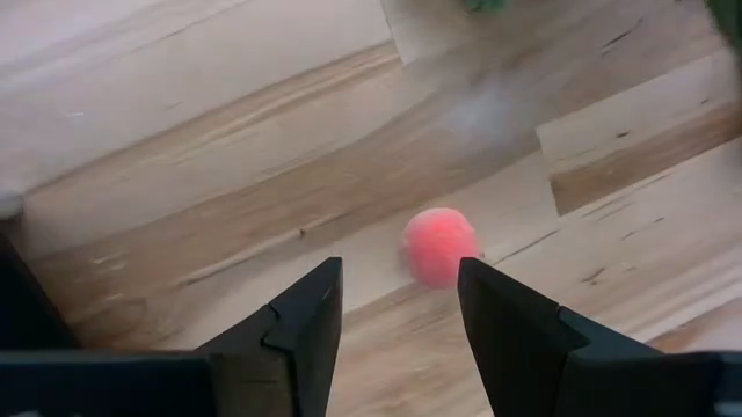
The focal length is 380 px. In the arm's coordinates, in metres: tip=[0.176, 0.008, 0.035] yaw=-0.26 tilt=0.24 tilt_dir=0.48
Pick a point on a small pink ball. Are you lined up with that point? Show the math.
Small pink ball: pixel (441, 246)
Spot straight below the gripper: (374, 231)
Offset right in the image ≈ 0.029 m
Offset up in the image ≈ -0.008 m
Image right, in the arm's axes = (cos(yaw), sin(yaw)) = (cos(-0.26), sin(-0.26)) = (0.966, -0.257)
Image up, in the arm's axes = (-sin(yaw), cos(yaw)) = (0.257, 0.966)
Move = offset right × image right + offset up × image up = 0.029 × (0.966, -0.257) + (-0.008) × (0.257, 0.966) = (0.026, -0.015) m
Target = tip + move = (0.176, 0.008) + (0.026, -0.015) = (0.202, -0.007) m
Distance to move = √(0.026² + (-0.015)²) = 0.030 m
Lined up (within 0.02 m)? 0.030 ≥ 0.02, so no
